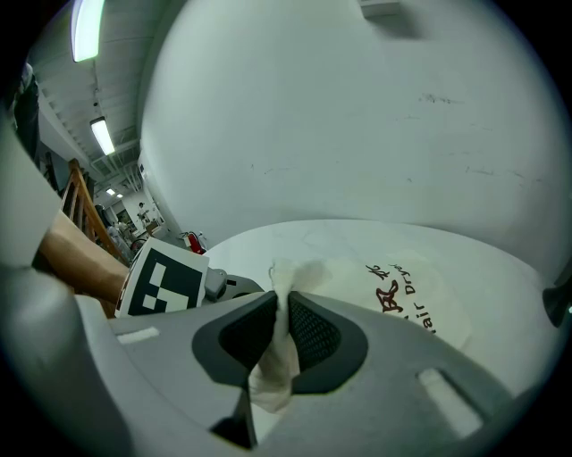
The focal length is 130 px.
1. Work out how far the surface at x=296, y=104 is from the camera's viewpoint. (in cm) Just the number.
29.9
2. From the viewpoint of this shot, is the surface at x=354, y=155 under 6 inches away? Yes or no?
No
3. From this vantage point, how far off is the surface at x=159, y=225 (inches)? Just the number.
123.0
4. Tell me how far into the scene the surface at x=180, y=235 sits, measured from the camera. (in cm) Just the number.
244.5
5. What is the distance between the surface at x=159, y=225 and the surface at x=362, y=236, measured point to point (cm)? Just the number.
481.0
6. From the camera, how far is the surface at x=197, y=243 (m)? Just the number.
1.717
